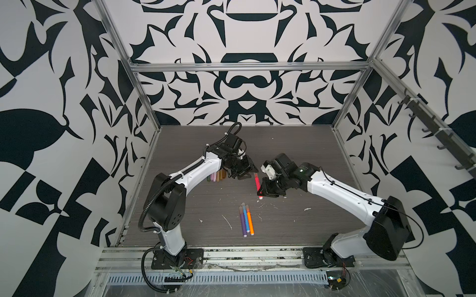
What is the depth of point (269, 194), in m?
0.694
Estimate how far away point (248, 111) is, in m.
1.197
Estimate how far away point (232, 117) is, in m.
1.231
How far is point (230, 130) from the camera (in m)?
0.735
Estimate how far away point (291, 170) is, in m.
0.636
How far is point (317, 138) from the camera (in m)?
1.200
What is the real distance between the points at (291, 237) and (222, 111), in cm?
79.4
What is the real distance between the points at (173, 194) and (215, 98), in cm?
76.8
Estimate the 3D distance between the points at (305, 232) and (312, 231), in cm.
2.9
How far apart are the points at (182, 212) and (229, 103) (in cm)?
77.6
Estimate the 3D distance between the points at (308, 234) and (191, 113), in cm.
92.6
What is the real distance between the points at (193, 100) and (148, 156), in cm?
43.9
